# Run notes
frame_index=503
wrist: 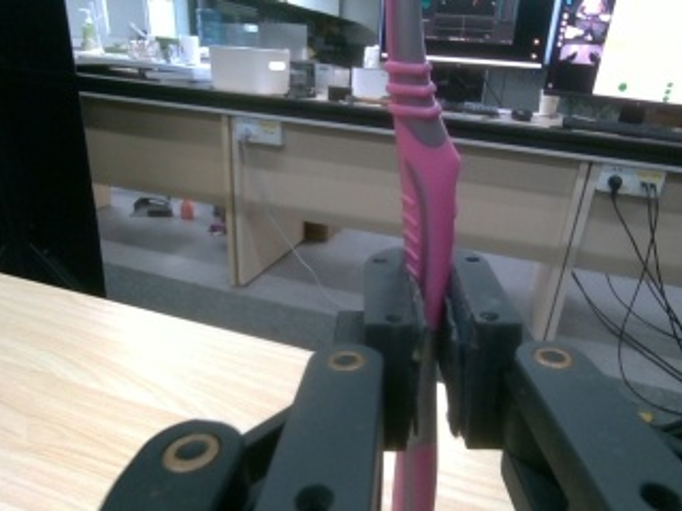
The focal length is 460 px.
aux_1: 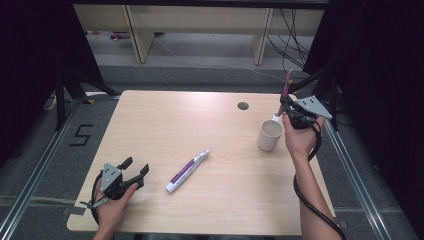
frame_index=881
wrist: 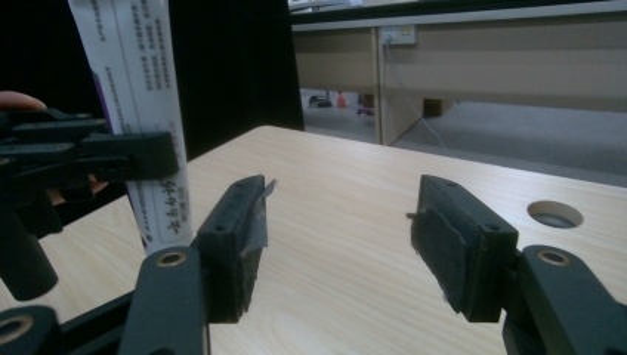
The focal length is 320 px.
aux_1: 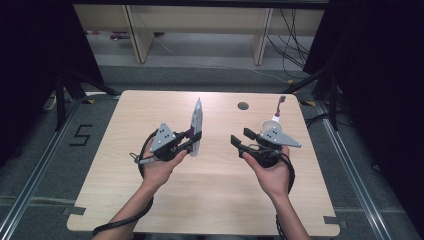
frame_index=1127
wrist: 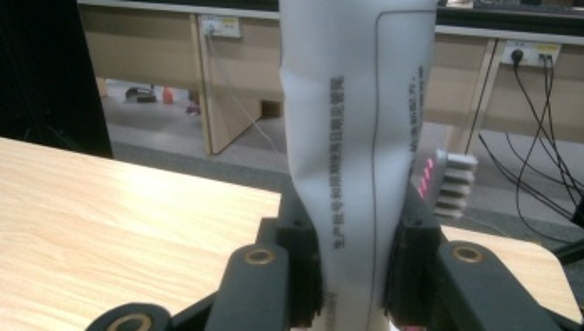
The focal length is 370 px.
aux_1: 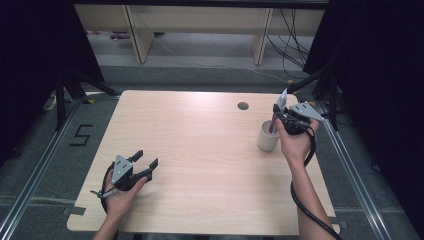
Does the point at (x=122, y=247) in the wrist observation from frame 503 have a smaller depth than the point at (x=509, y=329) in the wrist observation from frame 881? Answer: nope
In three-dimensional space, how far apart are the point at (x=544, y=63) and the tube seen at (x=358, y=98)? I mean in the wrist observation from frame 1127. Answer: approx. 1.44 m
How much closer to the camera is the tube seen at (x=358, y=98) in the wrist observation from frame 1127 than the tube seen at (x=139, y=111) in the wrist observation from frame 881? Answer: 0.09 m
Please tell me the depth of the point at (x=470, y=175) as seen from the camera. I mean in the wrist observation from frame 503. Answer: approx. 1.41 m
